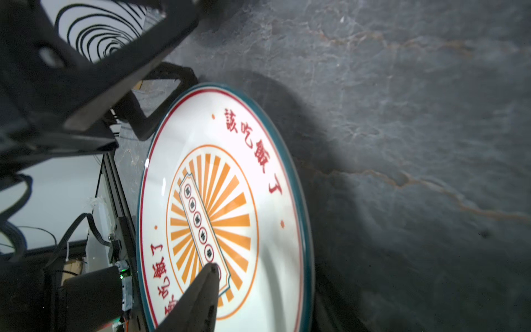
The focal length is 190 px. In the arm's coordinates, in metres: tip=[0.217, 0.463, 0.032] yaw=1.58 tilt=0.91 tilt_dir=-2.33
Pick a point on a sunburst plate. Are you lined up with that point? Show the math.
Sunburst plate: at (224, 215)
Going straight down, the gripper lands at: (264, 268)
Error right in the picture ≈ -0.037 m
Error up in the picture ≈ 0.022 m
Picture right, in the arm's axes = (cos(yaw), sin(yaw)) = (cos(1.58), sin(1.58)) = (-0.009, 1.000)
Picture up, in the arm's axes = (-sin(yaw), cos(yaw)) = (-1.000, -0.009)
Move = error right × picture right + error up × picture up = -0.037 × (-0.009, 1.000) + 0.022 × (-1.000, -0.009) = (-0.022, -0.037) m
Target = tip + move = (0.217, 0.463) + (-0.022, -0.037) = (0.195, 0.426) m
Length of the move = √((-0.022)² + (-0.037)²) = 0.043 m
Lined up (within 0.02 m)? 0.043 ≥ 0.02, so no
